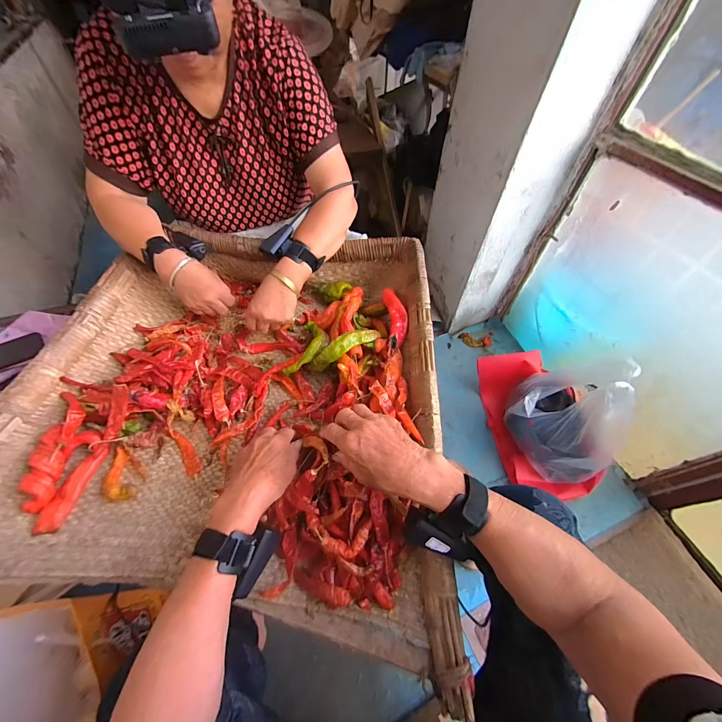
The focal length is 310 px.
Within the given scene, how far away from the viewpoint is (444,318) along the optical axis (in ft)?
3.622

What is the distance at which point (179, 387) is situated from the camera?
50.2cm

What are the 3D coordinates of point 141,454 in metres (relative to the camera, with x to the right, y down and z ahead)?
(-0.333, 0.141, 0.467)

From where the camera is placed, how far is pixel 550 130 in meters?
0.637

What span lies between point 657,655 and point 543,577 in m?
0.076

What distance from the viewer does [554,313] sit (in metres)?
0.913

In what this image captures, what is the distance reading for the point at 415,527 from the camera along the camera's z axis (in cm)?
32.5

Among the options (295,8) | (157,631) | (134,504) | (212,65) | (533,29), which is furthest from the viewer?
(295,8)

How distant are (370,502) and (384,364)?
0.670ft

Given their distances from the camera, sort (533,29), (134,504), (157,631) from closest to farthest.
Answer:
(157,631)
(134,504)
(533,29)

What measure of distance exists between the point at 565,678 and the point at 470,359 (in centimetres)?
83.7

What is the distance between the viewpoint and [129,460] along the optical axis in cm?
44.5

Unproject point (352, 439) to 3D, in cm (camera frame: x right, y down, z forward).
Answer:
(-0.9, 8.6, 33.7)

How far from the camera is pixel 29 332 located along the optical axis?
0.675 meters

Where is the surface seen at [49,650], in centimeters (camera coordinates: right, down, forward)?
(-48.7, 45.2, 48.1)

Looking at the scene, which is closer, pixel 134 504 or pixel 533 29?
pixel 134 504

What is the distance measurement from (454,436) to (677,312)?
565 millimetres

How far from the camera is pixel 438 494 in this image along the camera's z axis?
0.303m

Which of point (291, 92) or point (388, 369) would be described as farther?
point (291, 92)

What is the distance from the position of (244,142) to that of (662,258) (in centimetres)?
88.5

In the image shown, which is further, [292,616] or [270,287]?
[270,287]

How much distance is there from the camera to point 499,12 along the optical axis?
1.960 feet

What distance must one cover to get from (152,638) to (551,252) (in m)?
1.095
